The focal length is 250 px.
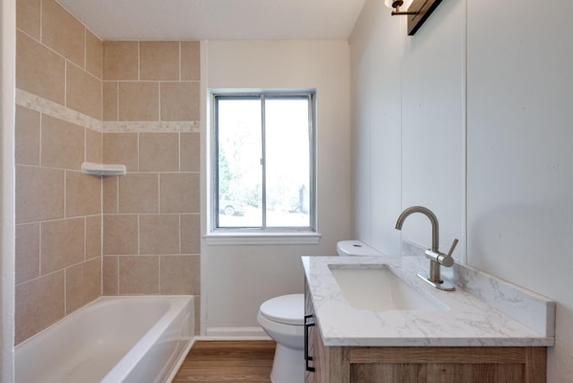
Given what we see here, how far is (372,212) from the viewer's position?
59.7 inches

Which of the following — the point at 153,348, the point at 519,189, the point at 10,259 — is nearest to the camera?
the point at 10,259

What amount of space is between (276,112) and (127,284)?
5.96ft

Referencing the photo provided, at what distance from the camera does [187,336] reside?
1755mm

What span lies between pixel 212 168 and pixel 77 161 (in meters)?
0.90

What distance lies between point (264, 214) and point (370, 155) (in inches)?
38.3

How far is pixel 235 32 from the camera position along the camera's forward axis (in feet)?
5.91

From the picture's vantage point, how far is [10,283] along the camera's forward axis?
1.69 feet

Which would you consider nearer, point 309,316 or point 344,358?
point 344,358

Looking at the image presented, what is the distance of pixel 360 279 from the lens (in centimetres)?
102

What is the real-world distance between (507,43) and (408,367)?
0.84m

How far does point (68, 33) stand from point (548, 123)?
239 centimetres

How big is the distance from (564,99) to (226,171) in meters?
1.90

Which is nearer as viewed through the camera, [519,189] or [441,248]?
[519,189]

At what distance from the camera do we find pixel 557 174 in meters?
0.54

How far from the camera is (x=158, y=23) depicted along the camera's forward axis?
169 cm

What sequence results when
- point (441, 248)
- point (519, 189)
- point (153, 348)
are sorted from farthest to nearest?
point (153, 348) → point (441, 248) → point (519, 189)

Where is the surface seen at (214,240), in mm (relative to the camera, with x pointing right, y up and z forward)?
(-558, -380, 1895)

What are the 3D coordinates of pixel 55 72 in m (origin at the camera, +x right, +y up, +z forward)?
(-1.41, 0.72, 1.46)

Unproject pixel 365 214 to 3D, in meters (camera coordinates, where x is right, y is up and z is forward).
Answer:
(0.51, -0.15, 1.63)

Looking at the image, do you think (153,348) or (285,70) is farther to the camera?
(285,70)

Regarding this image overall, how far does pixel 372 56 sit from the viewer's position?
4.84 ft

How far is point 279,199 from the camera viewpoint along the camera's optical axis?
209 centimetres
